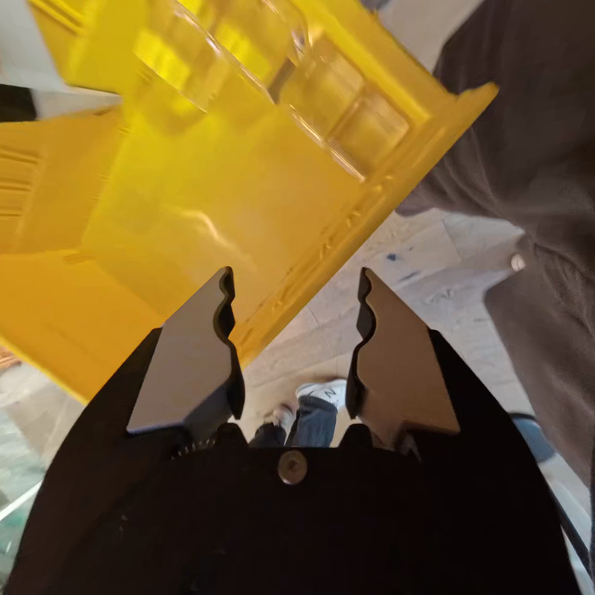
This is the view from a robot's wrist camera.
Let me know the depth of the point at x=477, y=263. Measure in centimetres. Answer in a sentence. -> The camera sees the point at x=477, y=263 at a depth of 87.2 cm.
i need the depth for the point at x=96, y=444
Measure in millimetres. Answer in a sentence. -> The estimated depth of the point at x=96, y=444 from the camera is 57 mm.
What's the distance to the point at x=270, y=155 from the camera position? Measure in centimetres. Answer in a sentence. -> From the lens, the point at x=270, y=155 is about 19.2 cm away.
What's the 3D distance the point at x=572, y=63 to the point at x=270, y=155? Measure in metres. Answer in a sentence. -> The real-world distance between the point at x=572, y=63 and the point at x=270, y=155 is approximately 0.164 m.
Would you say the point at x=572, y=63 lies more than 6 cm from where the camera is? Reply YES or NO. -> YES.
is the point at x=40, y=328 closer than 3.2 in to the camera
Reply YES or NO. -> NO.
